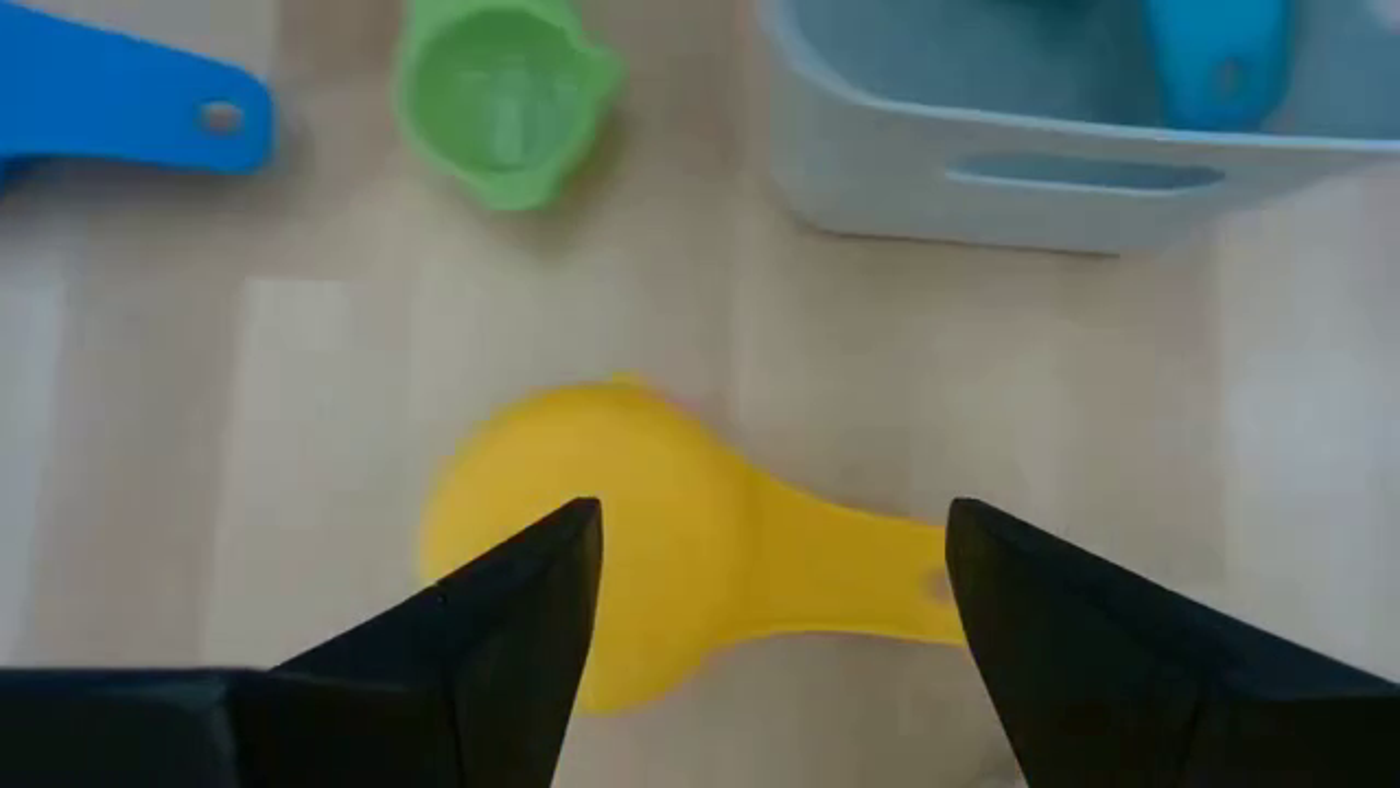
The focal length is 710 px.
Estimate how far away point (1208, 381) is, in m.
0.204
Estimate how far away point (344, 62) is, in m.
0.212
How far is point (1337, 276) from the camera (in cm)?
20.8
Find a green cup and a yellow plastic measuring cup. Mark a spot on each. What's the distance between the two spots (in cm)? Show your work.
Green cup: pixel (508, 79), depth ~ 20.2 cm
Yellow plastic measuring cup: pixel (775, 576), depth ~ 18.7 cm
Difference in the image plane ~ 15.8 cm
Depth difference = 20.2 - 18.7 = 1.5 cm
Total distance = sqrt(difference in the image plane**2 + depth difference**2) = sqrt(15.8**2 + 1.5**2) = 15.9 cm
